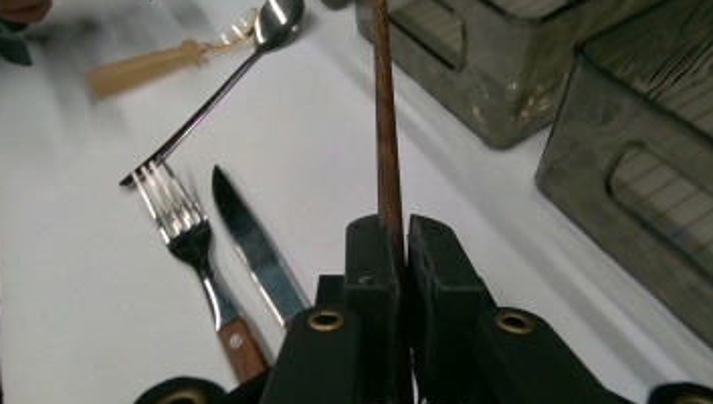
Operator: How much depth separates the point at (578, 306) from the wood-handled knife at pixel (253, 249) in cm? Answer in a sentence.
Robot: The gap is 3.2 centimeters.
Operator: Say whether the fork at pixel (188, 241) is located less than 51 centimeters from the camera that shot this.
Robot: Yes
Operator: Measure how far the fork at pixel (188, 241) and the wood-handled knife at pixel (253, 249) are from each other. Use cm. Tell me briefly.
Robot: Best guess: 3.6 centimeters.
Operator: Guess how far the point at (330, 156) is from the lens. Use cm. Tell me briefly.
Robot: 24.6 centimeters, roughly.
